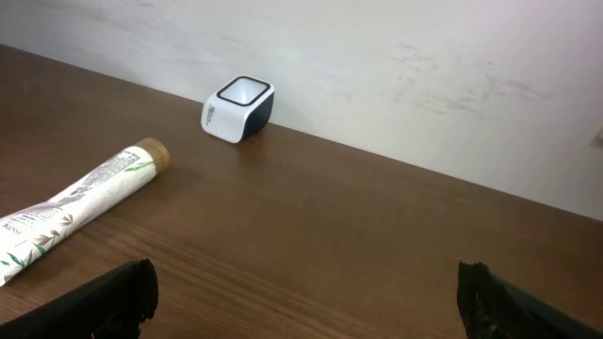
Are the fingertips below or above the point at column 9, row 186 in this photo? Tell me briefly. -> The fingertips appear below the point at column 9, row 186 in the photo.
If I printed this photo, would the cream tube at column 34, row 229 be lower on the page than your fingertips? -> No.
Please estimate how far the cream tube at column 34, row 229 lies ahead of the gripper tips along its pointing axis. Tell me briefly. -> Something like 5.7 inches.
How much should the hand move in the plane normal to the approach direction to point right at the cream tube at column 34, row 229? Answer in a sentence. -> It's 9.2 inches to the left and 3.5 inches down.
